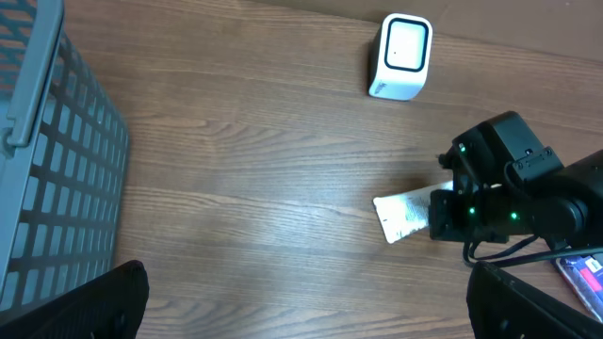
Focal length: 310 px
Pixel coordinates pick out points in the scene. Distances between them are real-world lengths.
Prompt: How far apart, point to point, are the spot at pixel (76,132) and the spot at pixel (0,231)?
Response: 130 mm

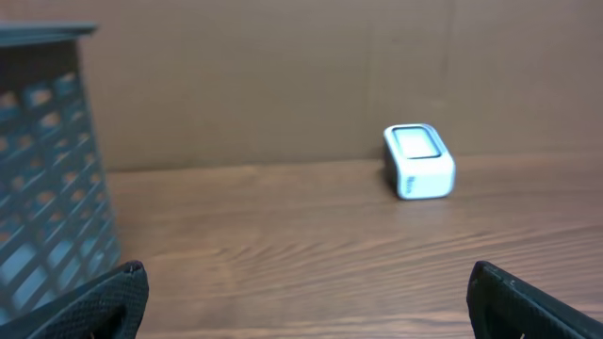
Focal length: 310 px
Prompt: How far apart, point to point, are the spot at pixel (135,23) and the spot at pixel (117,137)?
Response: 228 mm

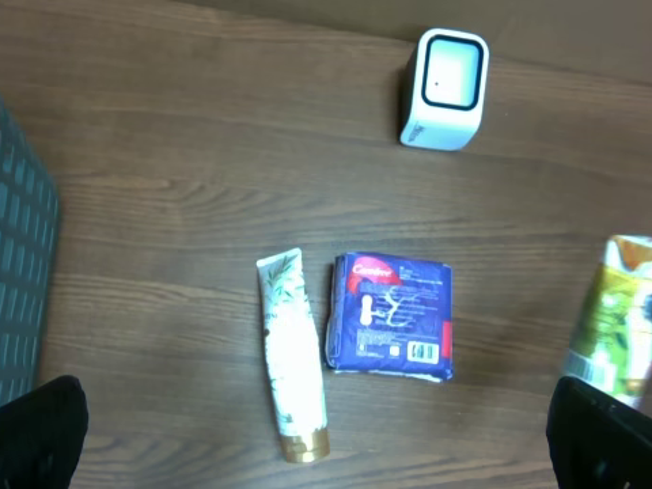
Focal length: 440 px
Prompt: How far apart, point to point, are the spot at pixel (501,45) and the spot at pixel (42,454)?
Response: 695 mm

